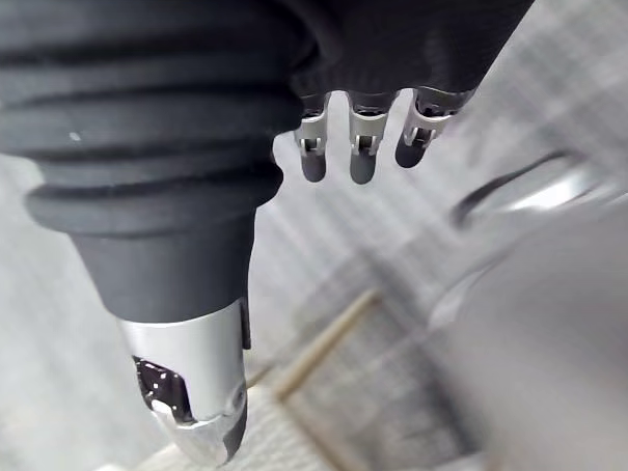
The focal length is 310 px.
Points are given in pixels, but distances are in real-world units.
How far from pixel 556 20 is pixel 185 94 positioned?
0.669 meters

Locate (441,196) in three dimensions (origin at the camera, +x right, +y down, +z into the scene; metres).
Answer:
(0.230, -0.069, 0.582)

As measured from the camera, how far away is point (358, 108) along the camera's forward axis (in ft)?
0.426

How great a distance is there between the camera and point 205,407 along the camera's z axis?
71mm

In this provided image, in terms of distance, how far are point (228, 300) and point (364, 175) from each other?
6.26 inches

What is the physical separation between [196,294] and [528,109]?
0.622 meters

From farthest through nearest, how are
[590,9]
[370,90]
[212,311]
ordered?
[590,9], [370,90], [212,311]

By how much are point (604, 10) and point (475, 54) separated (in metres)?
0.613

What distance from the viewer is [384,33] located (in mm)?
70

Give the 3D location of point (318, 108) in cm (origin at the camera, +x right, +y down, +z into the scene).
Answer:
(0.2, -5.5, 14.2)

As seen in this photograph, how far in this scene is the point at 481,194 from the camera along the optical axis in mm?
556

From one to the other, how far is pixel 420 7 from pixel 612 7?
25.36 inches

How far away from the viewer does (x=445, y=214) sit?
0.581 m

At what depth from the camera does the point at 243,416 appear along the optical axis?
7.9 cm

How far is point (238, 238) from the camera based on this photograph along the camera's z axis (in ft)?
0.205

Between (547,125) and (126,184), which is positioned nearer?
(126,184)

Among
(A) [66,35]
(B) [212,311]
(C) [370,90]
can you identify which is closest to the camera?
(A) [66,35]

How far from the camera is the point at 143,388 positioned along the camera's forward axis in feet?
0.233

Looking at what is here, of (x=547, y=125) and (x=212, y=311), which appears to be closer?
(x=212, y=311)

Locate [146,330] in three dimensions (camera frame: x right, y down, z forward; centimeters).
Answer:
(-3.3, 1.9, 6.2)

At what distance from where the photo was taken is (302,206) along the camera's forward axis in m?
0.695

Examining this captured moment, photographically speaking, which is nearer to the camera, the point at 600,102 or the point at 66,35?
the point at 66,35

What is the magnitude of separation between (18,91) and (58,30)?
0.041ft
